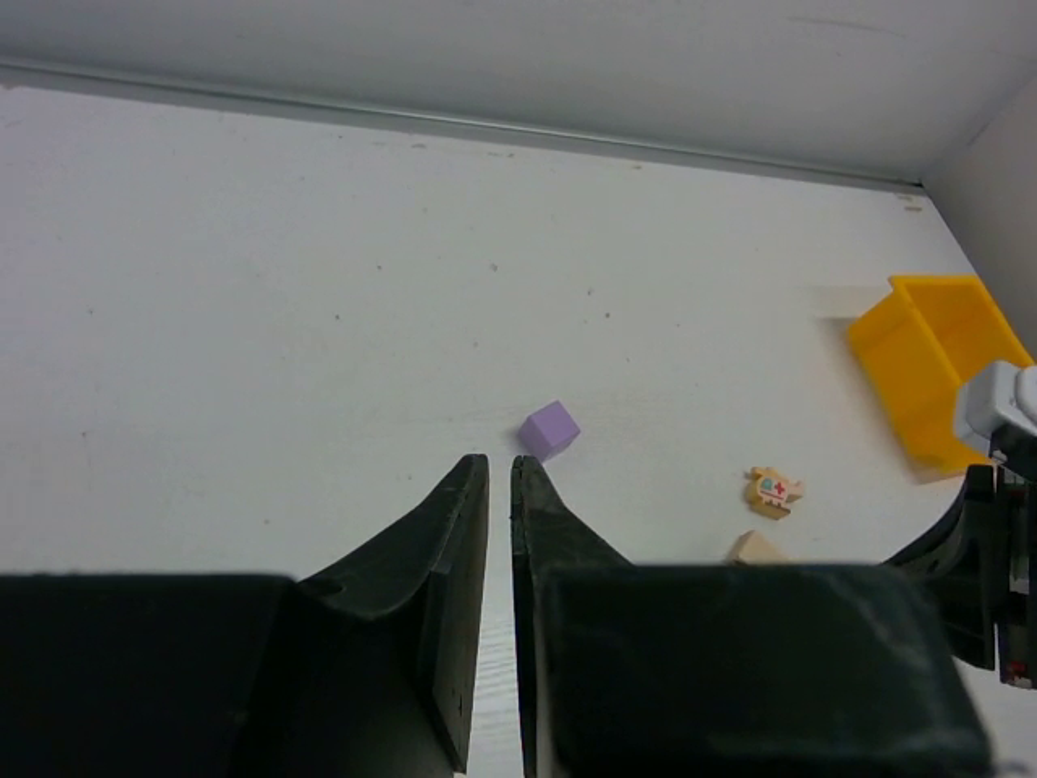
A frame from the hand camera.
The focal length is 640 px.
Which half of the photo, right or left, would you crop off to keep the part of the yellow bin located at (919, 363)?
Options: left | right
left
Would a person facing the camera need to reach to their right to get the yellow bin located at (919, 363)?
Options: yes | no
no
